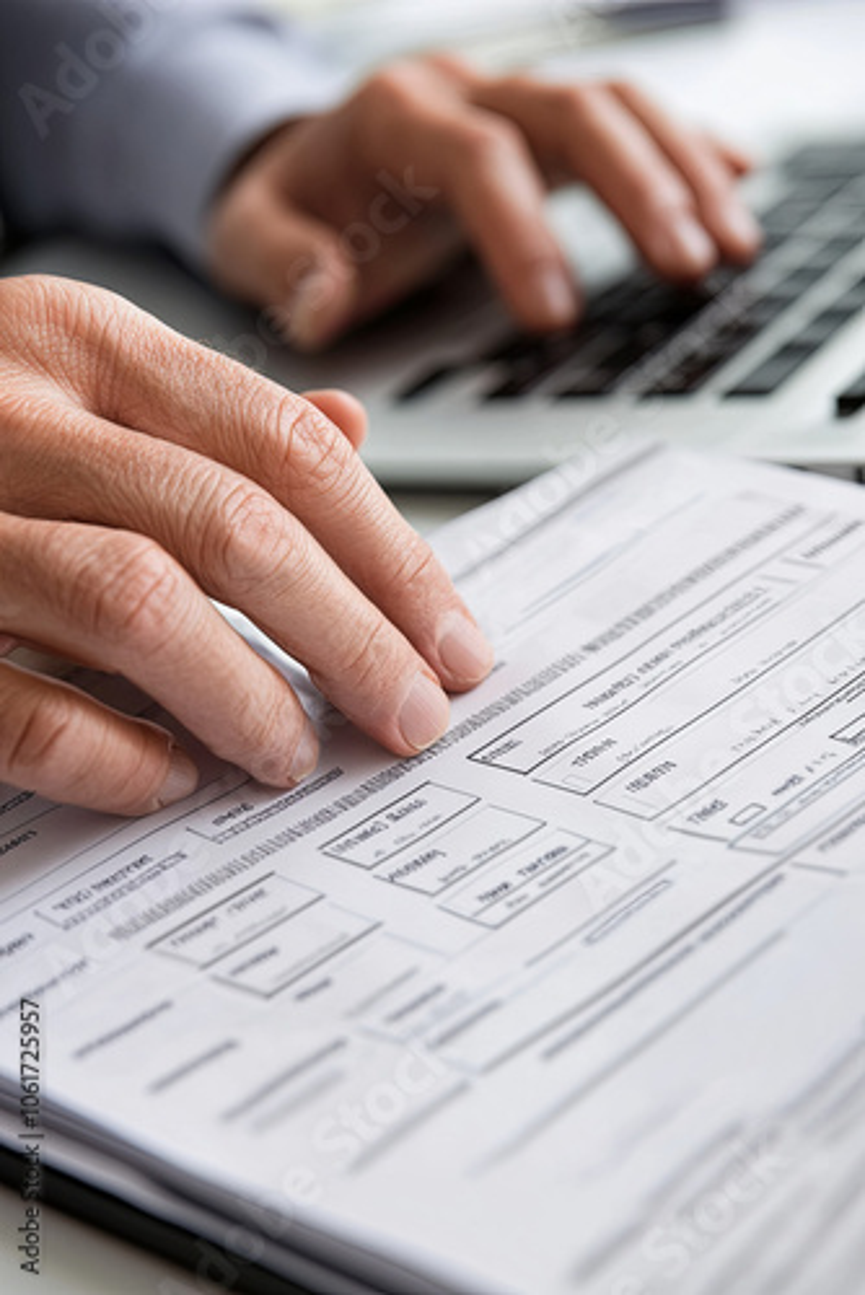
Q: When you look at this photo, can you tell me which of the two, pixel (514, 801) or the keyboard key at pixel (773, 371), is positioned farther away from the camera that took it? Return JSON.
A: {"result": "keyboard key at pixel (773, 371)"}
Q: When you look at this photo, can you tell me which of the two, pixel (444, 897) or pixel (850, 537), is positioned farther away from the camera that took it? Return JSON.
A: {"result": "pixel (850, 537)"}
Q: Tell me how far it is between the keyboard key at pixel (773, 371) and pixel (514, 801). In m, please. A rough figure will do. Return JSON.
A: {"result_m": 0.16}
